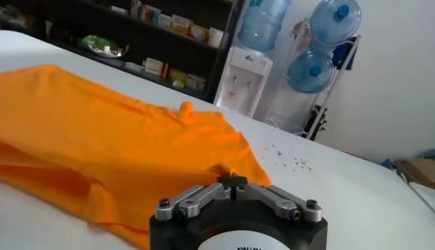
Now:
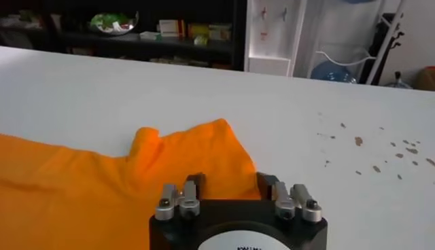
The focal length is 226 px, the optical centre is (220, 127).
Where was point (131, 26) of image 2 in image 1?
[119, 54]
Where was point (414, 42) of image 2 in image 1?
[333, 131]
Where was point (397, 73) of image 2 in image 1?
hidden
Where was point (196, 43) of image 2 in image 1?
[174, 85]
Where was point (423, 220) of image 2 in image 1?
[299, 185]
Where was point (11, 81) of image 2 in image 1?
[55, 65]
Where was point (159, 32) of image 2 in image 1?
[143, 66]
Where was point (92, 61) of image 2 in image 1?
[115, 70]
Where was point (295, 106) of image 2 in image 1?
[249, 131]
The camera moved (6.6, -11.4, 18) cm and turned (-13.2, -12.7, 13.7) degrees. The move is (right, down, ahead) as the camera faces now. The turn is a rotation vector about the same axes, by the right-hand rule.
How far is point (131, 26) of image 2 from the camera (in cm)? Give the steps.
Same point in image 1: (119, 54)
Lens distortion: small
Corrected for the turn = (119, 54) rotated by (13.2, 12.7, -13.7) degrees = (148, 22)
Parallax in x = 148 - 131 = 17 px
Pixels from centre = 148 - 220 = -72 px
Depth = (focal length * move right - pixels from centre * move ahead) / parallax = (226 * 6.6 - (-72) * 18) / 17 = (1491.6 - (-1296)) / 17 = 2787.6 / 17 = 164.0 cm
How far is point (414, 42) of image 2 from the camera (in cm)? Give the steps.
Same point in image 1: (333, 131)
Lens distortion: small
Corrected for the turn = (333, 131) rotated by (13.2, 12.7, -13.7) degrees = (401, 35)
Parallax in x = 401 - 414 = -13 px
Pixels from centre = 401 - 220 = 181 px
Depth = (focal length * move right - pixels from centre * move ahead) / parallax = (226 * 6.6 - 181 * 18) / (-13) = (1491.6 - 3258) / (-13) = -1766.4 / (-13) = 135.9 cm
